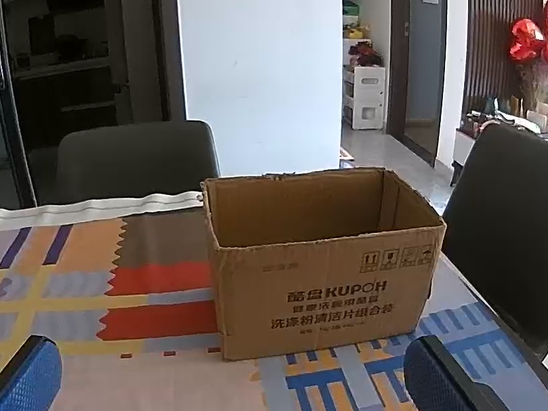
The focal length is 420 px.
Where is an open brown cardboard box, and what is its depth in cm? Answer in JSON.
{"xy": [323, 264], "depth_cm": 37.2}
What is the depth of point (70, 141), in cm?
89.8
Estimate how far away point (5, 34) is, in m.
1.40
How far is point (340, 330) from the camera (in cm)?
42.4
